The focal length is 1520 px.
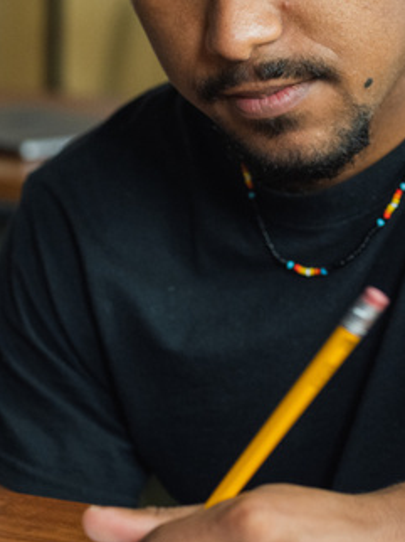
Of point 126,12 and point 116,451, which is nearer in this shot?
point 116,451

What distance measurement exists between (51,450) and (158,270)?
152mm

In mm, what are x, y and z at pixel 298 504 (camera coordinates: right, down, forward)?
(43, 104, 685)

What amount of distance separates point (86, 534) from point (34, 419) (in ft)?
1.08

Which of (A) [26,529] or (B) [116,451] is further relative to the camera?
(B) [116,451]

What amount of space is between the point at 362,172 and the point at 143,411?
239 millimetres

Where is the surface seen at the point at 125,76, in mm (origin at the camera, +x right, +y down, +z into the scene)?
(-207, -518, 4030)

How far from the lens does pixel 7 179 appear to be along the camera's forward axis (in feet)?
6.30

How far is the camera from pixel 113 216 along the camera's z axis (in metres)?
1.15

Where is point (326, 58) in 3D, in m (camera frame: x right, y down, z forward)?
(0.08, -0.14, 0.98)

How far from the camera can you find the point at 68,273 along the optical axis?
1150 millimetres

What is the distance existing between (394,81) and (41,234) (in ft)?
0.99

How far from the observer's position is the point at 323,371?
2.30 ft

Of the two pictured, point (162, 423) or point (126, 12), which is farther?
point (126, 12)

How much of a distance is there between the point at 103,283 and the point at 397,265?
0.73ft

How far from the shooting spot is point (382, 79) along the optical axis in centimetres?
103

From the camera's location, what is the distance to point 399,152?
43.1 inches

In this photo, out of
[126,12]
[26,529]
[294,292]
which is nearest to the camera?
[26,529]

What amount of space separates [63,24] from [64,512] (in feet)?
11.6

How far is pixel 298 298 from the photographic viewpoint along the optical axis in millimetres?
1086

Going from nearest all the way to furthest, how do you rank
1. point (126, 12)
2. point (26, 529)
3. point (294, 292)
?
point (26, 529) < point (294, 292) < point (126, 12)

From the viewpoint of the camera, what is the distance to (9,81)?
4.46 metres

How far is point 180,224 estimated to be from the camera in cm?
115
